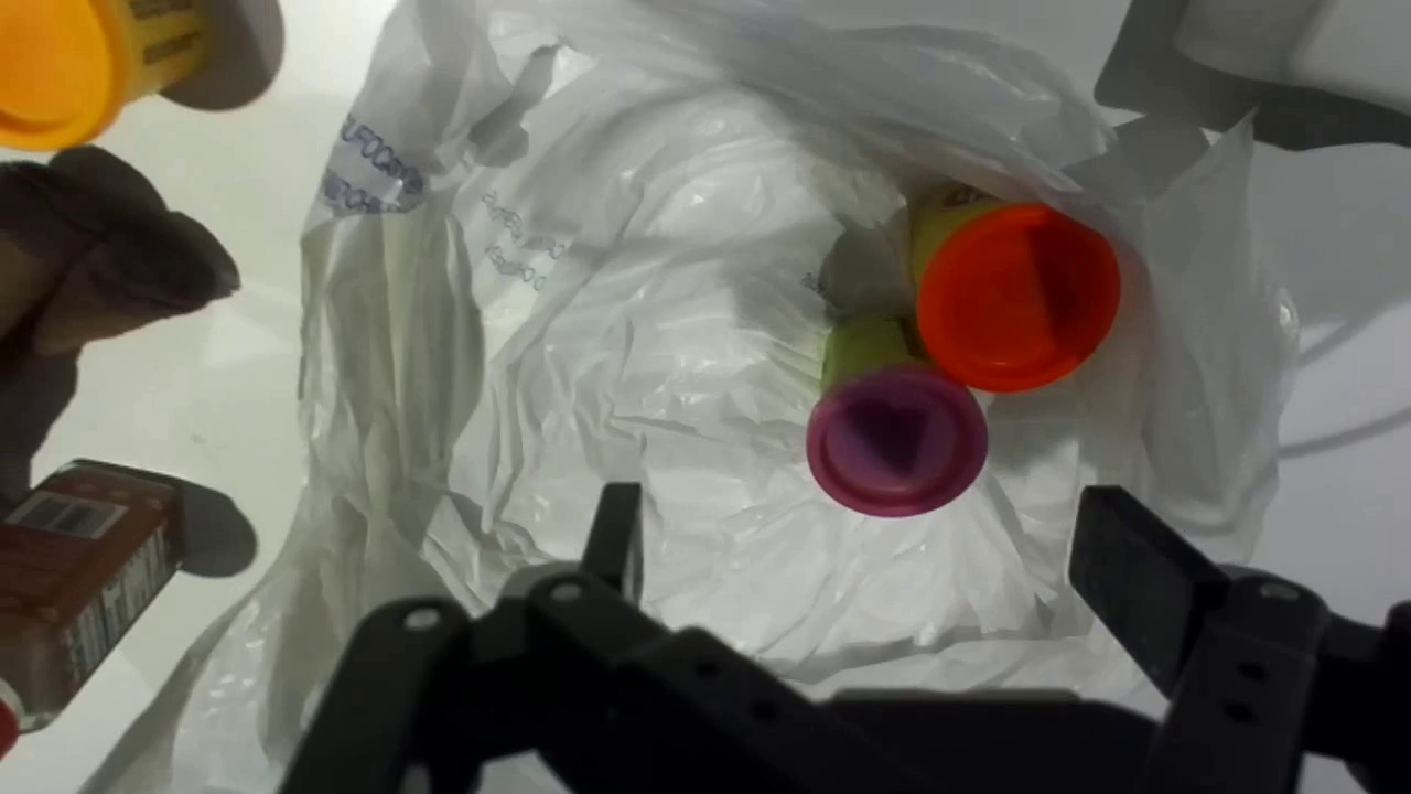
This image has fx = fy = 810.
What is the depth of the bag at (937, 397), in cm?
25.7
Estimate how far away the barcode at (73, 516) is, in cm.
25.9
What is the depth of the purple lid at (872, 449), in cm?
22.6
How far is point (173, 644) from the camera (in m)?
0.350
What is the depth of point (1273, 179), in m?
0.248
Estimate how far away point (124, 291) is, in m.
0.237
